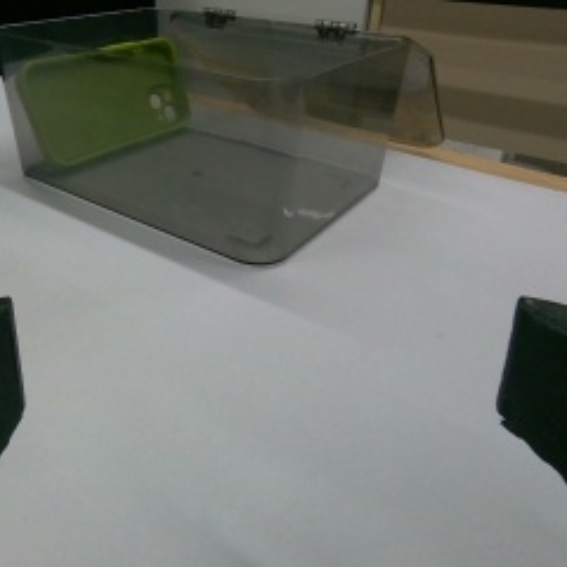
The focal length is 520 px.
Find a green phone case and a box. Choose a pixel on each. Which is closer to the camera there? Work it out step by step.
Green phone case: at (102, 98), depth ≈ 28.8 cm
Box: at (209, 119), depth ≈ 24.8 cm
Comparison: 24.8 < 28.8
Answer: box
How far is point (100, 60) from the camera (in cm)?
27.6
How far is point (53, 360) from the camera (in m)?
0.22
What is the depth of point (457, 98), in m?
1.34
